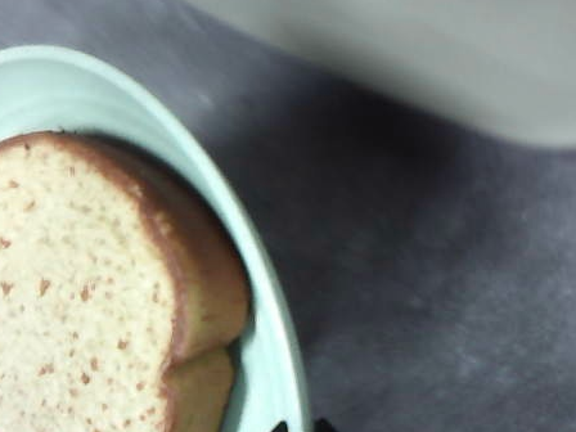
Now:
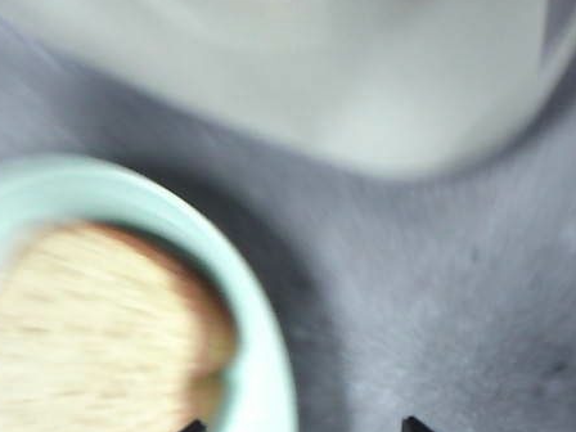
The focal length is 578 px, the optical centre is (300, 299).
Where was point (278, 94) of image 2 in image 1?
[422, 48]
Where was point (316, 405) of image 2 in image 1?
[426, 377]
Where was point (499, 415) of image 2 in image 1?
out of view
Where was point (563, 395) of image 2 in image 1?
out of view
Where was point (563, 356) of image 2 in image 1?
out of view
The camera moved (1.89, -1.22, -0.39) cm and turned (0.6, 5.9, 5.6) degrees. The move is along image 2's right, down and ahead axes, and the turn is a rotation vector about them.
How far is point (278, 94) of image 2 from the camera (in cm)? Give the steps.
Same point in image 1: (422, 48)
Lens distortion: small
Without the rotation = (422, 48) rotated by (-0.6, -5.9, -5.6) degrees = (336, 51)
Parallax in x = 336 − 278 = 58 px
Pixels from centre = 336 − 300 = 36 px
Depth = (focal length × move right − pixels from centre × move ahead) ÷ parallax = (578 × 1.89 − 36 × (-0.39)) ÷ 58 = (1092.42 − (-14.04)) ÷ 58 = 1106.46 ÷ 58 = 19.1 cm
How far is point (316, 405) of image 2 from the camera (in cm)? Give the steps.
Same point in image 1: (426, 377)
Lens distortion: small
Without the rotation = (426, 377) rotated by (-0.6, -5.9, -5.6) degrees = (372, 372)
Parallax in x = 372 − 316 = 56 px
Pixels from centre = 372 − 300 = 72 px
Depth = (focal length × move right − pixels from centre × move ahead) ÷ parallax = (578 × 1.89 − 72 × (-0.39)) ÷ 56 = (1092.42 − (-28.08)) ÷ 56 = 1120.5 ÷ 56 = 20.0 cm
